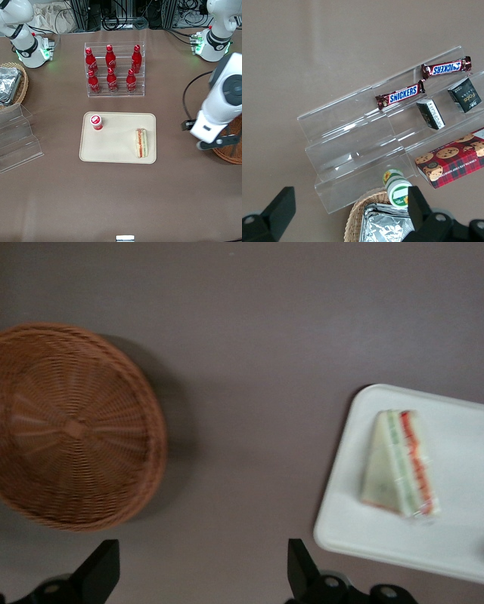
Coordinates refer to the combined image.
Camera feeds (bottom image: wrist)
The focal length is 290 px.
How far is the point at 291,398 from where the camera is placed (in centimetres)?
41.6

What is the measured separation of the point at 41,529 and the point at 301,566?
52.8 cm

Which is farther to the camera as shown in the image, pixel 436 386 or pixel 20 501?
pixel 20 501

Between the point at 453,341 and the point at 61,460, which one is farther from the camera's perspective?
the point at 61,460

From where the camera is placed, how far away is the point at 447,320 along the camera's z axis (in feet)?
1.26

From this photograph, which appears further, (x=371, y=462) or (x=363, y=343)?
(x=371, y=462)

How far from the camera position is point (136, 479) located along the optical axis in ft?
1.42

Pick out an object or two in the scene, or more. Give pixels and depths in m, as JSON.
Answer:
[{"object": "sandwich", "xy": [400, 464], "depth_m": 0.369}, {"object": "basket", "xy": [72, 427], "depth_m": 0.433}, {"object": "tray", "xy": [355, 522], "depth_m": 0.445}]

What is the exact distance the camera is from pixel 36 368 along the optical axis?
1.351 ft

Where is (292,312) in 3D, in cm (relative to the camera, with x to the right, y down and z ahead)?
(6.6, -15.4, 39.3)

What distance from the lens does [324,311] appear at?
1.280ft

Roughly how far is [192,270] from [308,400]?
23.6 centimetres

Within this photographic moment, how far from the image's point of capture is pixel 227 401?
42.2 centimetres

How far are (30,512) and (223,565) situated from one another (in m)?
0.30

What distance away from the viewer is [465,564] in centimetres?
45.2

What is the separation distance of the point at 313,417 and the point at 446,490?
226mm

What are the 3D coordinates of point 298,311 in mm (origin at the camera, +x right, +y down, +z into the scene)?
(72, -156, 392)

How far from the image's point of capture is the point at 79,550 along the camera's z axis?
488 millimetres
